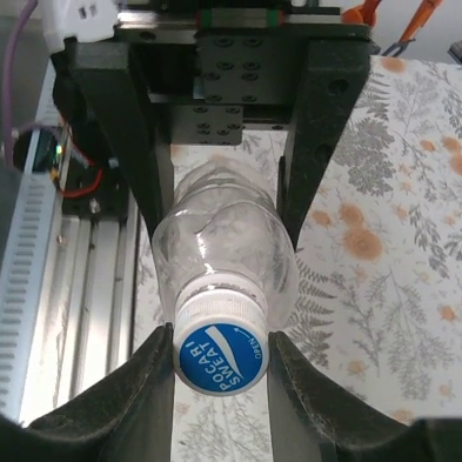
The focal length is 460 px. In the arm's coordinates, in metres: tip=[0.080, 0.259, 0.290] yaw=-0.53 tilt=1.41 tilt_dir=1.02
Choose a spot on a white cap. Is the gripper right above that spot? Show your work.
White cap: pixel (220, 340)
Where the gripper would land: (223, 339)
Offset right in the image: about -0.003 m
Offset up in the image: about -0.006 m
Image right, in the arm's axes = (cos(yaw), sin(yaw)) = (cos(-0.53), sin(-0.53)) = (0.863, -0.506)
Image up, in the arm's axes = (-sin(yaw), cos(yaw)) = (0.506, 0.863)
Move = offset right * image right + offset up * image up = -0.003 * (0.863, -0.506) + (-0.006) * (0.506, 0.863) = (-0.006, -0.004) m
New position = tip + move = (0.080, 0.259) + (-0.006, -0.004) = (0.074, 0.255) m
Length of the move = sqrt((-0.006)^2 + (-0.004)^2) = 0.007 m
Lined up (within 0.02 m)? 0.007 < 0.02, so yes
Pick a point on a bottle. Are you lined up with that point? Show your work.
Bottle: pixel (225, 263)
Where the gripper would land: (223, 339)
Offset right in the image: about -0.001 m
Offset up in the image: about 0.029 m
Image right, in the arm's axes = (cos(yaw), sin(yaw)) = (cos(-0.53), sin(-0.53)) = (0.863, -0.506)
Image up, in the arm's axes = (-sin(yaw), cos(yaw)) = (0.506, 0.863)
Move = offset right * image right + offset up * image up = -0.001 * (0.863, -0.506) + 0.029 * (0.506, 0.863) = (0.014, 0.026) m
New position = tip + move = (0.080, 0.259) + (0.014, 0.026) = (0.094, 0.285) m
Length of the move = sqrt(0.014^2 + 0.026^2) = 0.030 m
Lined up (within 0.02 m)? 0.030 >= 0.02, so no
